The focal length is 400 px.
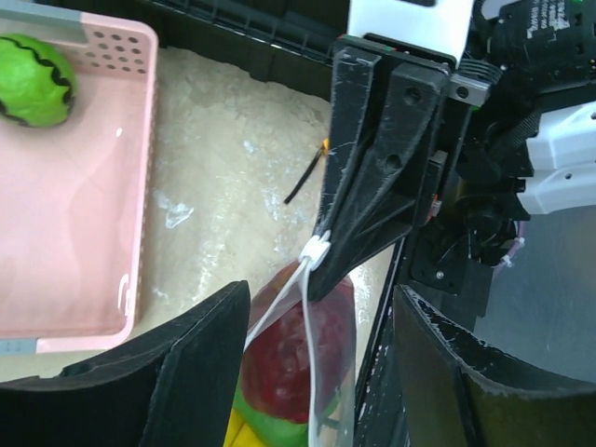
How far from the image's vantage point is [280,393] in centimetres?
22.2

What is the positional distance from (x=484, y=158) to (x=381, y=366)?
10.52 inches

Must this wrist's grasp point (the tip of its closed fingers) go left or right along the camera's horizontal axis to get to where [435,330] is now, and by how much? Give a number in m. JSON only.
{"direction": "right", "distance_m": 0.025}

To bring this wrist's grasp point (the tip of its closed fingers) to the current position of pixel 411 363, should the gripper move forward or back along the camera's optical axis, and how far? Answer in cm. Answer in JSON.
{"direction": "back", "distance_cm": 4.1}

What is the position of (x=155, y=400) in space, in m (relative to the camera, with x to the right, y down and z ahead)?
(-0.025, 0.032, 0.074)

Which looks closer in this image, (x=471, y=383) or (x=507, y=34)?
(x=471, y=383)

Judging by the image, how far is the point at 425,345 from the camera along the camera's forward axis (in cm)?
9.1

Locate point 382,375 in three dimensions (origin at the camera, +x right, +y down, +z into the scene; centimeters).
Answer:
(9.5, 17.1, 44.3)

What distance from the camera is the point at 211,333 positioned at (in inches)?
4.16

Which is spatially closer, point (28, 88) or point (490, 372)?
point (490, 372)

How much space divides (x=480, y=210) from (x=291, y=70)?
260 mm

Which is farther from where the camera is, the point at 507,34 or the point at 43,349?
the point at 43,349

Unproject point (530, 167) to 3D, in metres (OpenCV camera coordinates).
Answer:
(0.182, -0.044, 0.296)

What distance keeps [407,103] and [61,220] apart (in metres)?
0.375

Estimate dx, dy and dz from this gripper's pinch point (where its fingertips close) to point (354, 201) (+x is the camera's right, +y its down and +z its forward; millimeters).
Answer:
(19, -36, 49)

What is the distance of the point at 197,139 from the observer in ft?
1.539

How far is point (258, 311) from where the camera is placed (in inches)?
8.37

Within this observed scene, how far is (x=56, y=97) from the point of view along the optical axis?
1.291ft

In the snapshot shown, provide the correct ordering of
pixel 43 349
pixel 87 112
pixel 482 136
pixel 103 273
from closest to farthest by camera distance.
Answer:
1. pixel 482 136
2. pixel 43 349
3. pixel 103 273
4. pixel 87 112

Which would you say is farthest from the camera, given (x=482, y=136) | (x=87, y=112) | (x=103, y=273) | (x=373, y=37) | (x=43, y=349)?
(x=87, y=112)

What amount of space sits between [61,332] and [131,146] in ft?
0.646

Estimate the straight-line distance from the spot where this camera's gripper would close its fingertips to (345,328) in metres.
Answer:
0.099

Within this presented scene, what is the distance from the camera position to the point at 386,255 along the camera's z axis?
0.481 m

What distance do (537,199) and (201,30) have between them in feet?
1.210

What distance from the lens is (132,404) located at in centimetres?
6.6

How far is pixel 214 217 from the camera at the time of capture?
17.82 inches

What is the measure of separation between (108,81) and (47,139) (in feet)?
0.289
